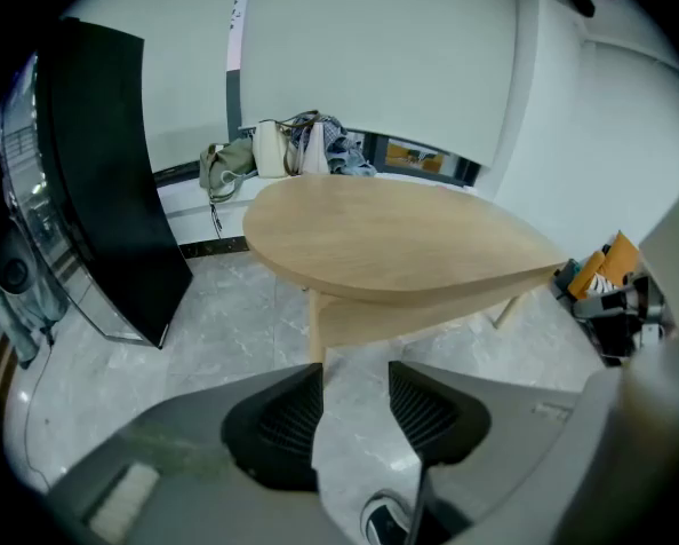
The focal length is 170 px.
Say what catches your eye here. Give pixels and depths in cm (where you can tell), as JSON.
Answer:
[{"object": "table", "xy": [404, 236], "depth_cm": 21.9}, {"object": "black panel", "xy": [106, 172]}]

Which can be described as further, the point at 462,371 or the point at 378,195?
the point at 462,371

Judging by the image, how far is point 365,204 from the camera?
30.1 cm

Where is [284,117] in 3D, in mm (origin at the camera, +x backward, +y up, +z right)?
(-700, 805, -298)

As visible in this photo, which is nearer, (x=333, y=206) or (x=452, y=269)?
(x=452, y=269)

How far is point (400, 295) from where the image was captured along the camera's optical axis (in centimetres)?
14.6

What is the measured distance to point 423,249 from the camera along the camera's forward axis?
0.653 feet

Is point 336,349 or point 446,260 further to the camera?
point 336,349

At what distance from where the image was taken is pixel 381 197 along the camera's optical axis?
0.346 meters

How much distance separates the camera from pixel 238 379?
43.6 cm

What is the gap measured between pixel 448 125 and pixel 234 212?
1.320 meters

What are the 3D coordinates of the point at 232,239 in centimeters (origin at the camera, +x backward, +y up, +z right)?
(-84.2, 17.5, -57.5)

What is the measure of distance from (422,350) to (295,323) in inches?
18.49

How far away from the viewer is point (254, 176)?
704mm

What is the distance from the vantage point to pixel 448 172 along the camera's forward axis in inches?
51.02

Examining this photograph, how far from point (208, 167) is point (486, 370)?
1.389 m

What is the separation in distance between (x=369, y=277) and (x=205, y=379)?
2.023 feet

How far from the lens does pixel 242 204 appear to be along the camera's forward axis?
0.735 m
